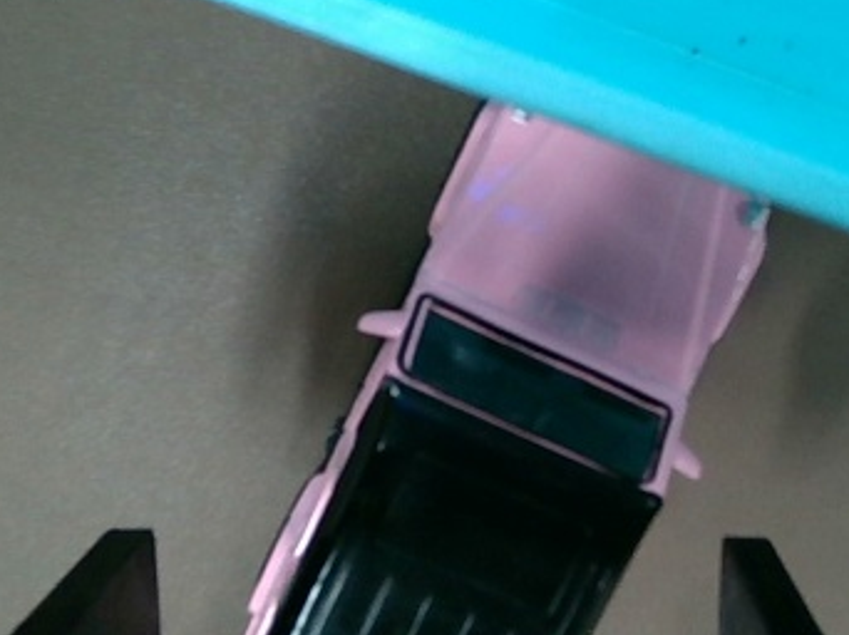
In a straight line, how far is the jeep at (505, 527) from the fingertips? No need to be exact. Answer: Looks like 0.03 meters.
